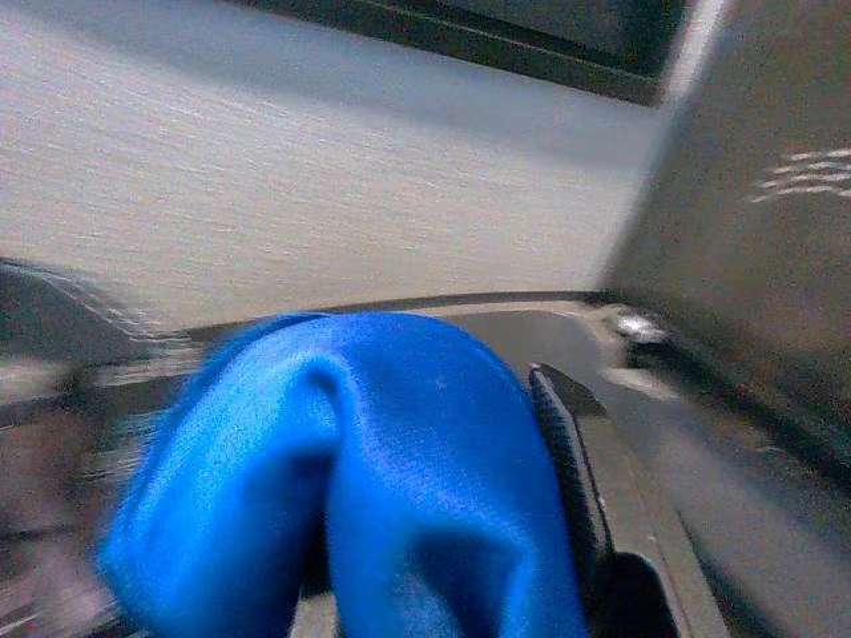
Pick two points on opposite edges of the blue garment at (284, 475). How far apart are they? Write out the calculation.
Actual span ≈ 5.9 cm
Opposite edges: (133, 475), (555, 475)
Span in the image = 555 - 133 = 422 px
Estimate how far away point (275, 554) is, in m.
0.067
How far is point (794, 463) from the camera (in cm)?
26.1
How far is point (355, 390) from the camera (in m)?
0.065
